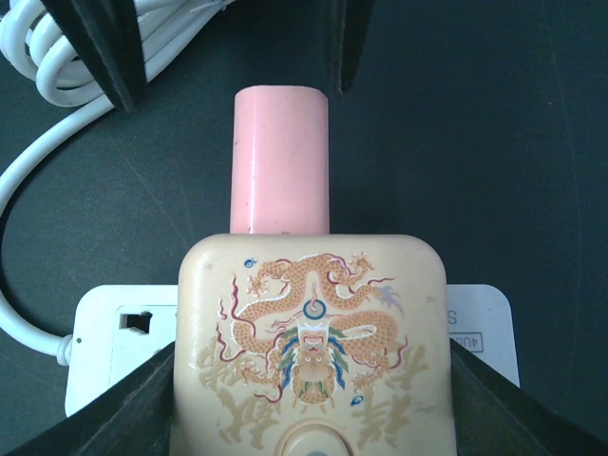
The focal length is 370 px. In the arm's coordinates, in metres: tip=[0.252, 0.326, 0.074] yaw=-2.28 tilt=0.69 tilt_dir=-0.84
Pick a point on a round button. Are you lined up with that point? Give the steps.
Round button: at (315, 439)
Going straight down, the gripper lands at: (310, 358)
Error right in the image ≈ -0.002 m
Error up in the image ≈ -0.012 m
Image right, in the arm's axes = (cos(yaw), sin(yaw)) = (cos(-2.28), sin(-2.28)) = (-0.651, -0.759)
Image up, in the arm's axes = (-sin(yaw), cos(yaw)) = (0.759, -0.651)
Move = error right * image right + error up * image up = -0.002 * (-0.651, -0.759) + (-0.012) * (0.759, -0.651) = (-0.008, 0.009) m
New position = tip + move = (0.252, 0.326) + (-0.008, 0.009) = (0.244, 0.335) m
Distance to move = sqrt((-0.008)^2 + 0.009^2) = 0.012 m
Lined up (within 0.02 m)? 0.012 < 0.02, so yes
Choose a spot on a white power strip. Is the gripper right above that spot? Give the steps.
White power strip: at (125, 322)
Going straight down, the gripper lands at: (310, 358)
Error right in the image ≈ -0.062 m
Error up in the image ≈ 0.008 m
Image right, in the arm's axes = (cos(yaw), sin(yaw)) = (cos(-2.28), sin(-2.28)) = (-0.651, -0.759)
Image up, in the arm's axes = (-sin(yaw), cos(yaw)) = (0.759, -0.651)
Move = error right * image right + error up * image up = -0.062 * (-0.651, -0.759) + 0.008 * (0.759, -0.651) = (0.046, 0.042) m
New position = tip + move = (0.252, 0.326) + (0.046, 0.042) = (0.298, 0.368) m
Distance to move = sqrt(0.046^2 + 0.042^2) = 0.062 m
Lined up (within 0.02 m)? 0.062 >= 0.02, so no
